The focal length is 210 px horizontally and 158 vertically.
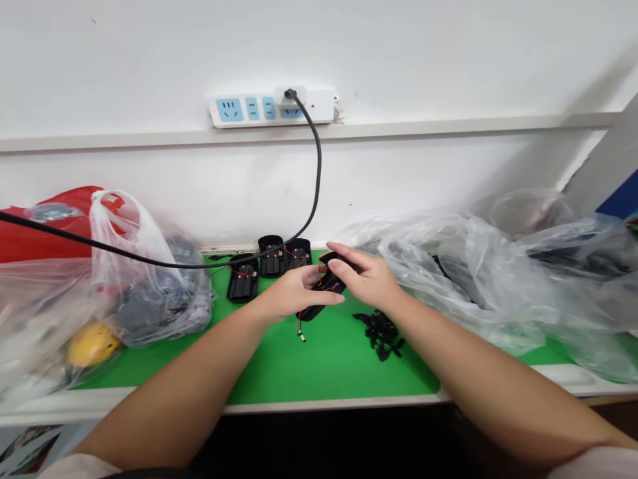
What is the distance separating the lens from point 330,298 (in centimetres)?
27.7

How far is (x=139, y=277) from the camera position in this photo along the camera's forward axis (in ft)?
0.91

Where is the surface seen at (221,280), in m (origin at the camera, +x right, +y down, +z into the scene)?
(-0.212, 0.118, 0.438)

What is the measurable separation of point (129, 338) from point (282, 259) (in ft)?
0.99

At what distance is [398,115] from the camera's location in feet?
1.18

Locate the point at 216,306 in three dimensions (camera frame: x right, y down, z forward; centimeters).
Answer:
(-19.4, 16.7, 37.9)

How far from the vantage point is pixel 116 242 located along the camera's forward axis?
265mm

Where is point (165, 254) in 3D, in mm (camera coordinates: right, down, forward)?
(-218, 28, 281)

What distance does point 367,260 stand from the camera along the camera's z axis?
11.35 inches

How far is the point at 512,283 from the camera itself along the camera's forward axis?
1.120 ft

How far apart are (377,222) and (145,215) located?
42.2 cm

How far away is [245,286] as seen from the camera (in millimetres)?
392

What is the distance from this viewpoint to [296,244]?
510 mm

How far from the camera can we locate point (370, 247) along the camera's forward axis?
487 millimetres

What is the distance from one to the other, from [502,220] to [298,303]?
0.51 metres

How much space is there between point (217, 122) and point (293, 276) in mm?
325

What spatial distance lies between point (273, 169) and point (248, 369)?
434 millimetres

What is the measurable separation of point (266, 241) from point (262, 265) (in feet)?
0.28
